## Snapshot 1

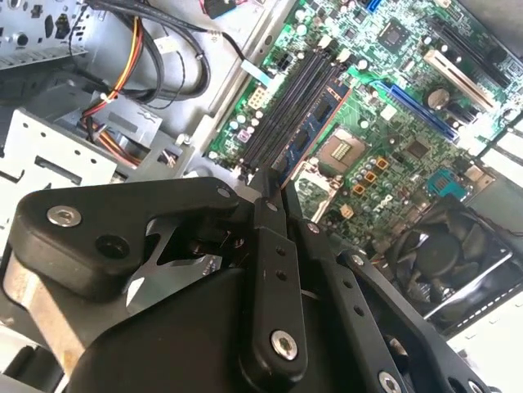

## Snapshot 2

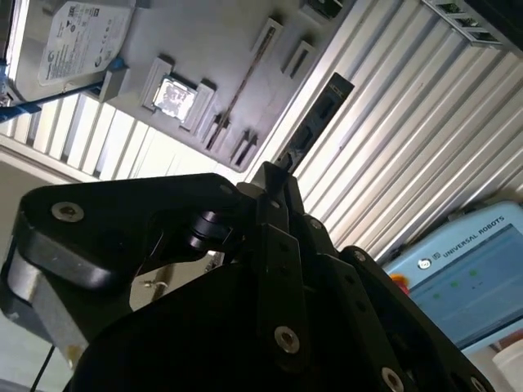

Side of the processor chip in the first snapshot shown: right.
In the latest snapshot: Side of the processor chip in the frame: left.
